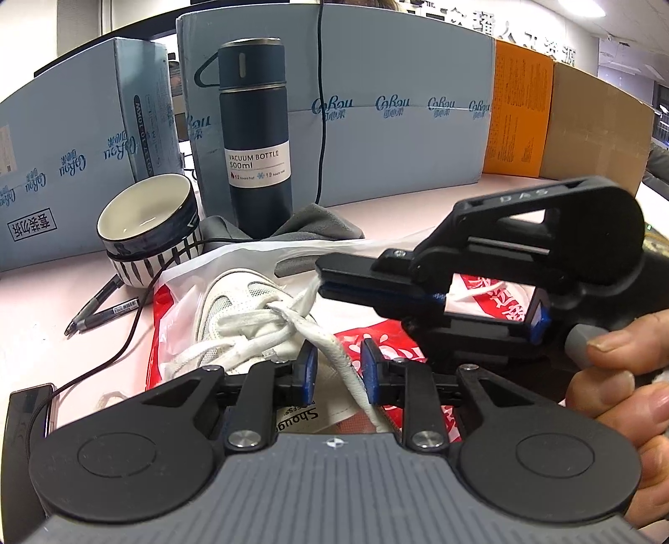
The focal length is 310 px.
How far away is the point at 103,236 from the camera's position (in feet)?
0.81

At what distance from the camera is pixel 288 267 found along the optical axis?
0.930ft

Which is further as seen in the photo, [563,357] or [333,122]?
[333,122]

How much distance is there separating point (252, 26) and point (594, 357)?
0.40m

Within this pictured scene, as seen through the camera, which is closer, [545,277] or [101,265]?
[545,277]

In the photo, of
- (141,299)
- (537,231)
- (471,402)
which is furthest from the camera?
(141,299)

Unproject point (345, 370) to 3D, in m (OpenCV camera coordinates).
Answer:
(0.004, 0.041, 0.126)

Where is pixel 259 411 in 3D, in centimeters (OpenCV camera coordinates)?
(-1.9, 3.5, 7.1)

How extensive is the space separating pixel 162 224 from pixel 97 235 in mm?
209

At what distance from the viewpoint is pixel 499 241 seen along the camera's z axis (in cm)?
11.5

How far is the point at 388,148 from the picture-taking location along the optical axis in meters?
0.42

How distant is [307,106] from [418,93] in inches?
6.55

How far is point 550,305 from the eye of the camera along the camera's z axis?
0.345 feet

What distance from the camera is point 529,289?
0.936 ft

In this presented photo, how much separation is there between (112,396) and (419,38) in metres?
0.53

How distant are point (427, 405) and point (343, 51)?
1.271 feet

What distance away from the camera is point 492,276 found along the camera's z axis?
0.12 metres

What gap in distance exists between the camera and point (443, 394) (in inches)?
3.47

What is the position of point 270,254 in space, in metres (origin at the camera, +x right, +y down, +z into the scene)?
(-0.056, -0.016, 0.269)

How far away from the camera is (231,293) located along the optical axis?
20.7cm

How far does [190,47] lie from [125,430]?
35.4 centimetres

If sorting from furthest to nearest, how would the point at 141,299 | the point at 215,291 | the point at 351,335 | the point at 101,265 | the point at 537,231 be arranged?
the point at 101,265
the point at 141,299
the point at 351,335
the point at 215,291
the point at 537,231
